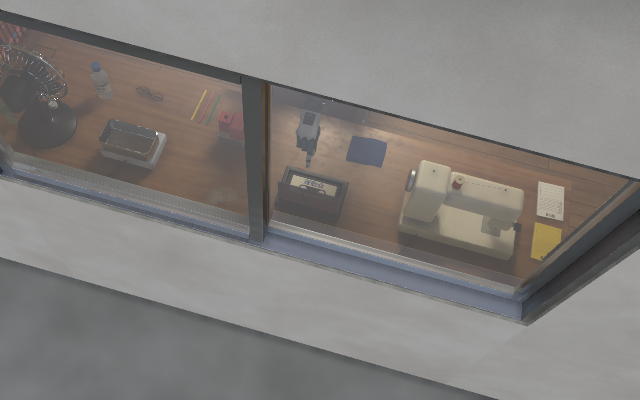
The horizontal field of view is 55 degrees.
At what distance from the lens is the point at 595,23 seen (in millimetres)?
818

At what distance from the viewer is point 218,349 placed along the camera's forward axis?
2.699 meters

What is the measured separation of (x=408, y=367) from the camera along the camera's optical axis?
8.515 ft

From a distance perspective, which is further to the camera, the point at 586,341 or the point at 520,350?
the point at 520,350

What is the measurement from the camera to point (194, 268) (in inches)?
85.93

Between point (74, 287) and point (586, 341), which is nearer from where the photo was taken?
point (586, 341)

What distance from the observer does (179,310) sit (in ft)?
9.065

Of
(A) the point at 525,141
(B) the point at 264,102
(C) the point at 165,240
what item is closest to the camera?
(A) the point at 525,141

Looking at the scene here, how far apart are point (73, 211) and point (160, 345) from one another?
0.922 metres

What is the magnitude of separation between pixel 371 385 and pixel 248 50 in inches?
77.82

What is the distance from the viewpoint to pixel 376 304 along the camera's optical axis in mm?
2012

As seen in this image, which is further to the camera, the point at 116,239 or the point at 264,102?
the point at 116,239

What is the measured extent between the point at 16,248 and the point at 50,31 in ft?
5.431

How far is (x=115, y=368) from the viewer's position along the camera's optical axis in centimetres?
262.9

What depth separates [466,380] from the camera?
253.5cm

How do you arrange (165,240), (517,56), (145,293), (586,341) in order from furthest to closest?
1. (145,293)
2. (165,240)
3. (586,341)
4. (517,56)

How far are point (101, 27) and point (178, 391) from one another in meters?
1.886

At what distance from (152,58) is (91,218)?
3.220 feet

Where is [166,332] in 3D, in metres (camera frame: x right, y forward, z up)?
(-0.678, 2.715, -0.586)

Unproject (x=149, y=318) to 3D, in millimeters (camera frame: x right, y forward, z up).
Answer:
(-759, 2736, -528)

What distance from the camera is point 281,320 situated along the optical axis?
2476 mm

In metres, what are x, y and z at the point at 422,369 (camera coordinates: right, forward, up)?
(0.428, 2.565, -0.708)

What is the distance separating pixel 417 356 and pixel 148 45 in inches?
67.91
